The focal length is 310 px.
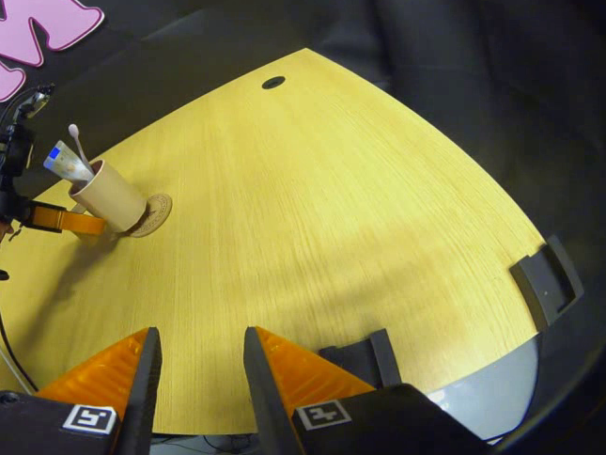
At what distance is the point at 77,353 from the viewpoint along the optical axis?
0.273 m

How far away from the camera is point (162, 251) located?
35.4 cm

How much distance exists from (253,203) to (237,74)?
47.7 cm

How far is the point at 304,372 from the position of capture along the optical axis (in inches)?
4.38

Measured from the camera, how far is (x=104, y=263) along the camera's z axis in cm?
37.3

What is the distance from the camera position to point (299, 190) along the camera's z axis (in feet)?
1.135

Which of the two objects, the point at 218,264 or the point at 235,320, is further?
the point at 218,264

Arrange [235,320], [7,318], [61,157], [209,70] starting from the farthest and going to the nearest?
[209,70]
[7,318]
[61,157]
[235,320]

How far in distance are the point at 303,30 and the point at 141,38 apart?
37.9 cm

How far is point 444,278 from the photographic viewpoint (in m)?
0.224

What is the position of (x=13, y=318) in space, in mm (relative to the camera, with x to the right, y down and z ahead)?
(-505, 220, 344)

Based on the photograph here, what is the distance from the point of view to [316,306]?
25.0 centimetres

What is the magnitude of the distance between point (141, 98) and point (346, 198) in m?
0.589

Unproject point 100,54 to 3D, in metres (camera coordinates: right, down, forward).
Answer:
(-0.401, -0.432, 0.439)

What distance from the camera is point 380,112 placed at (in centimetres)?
37.8

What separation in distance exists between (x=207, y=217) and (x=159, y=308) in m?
0.143

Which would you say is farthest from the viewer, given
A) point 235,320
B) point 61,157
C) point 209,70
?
point 209,70

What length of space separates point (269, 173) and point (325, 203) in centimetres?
10.6

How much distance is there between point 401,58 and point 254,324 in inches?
25.29

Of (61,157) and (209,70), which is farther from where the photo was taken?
(209,70)

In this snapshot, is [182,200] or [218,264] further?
[182,200]

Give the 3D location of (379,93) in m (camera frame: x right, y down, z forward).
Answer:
(0.129, -0.214, 0.403)

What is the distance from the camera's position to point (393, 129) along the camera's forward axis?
34.9 cm
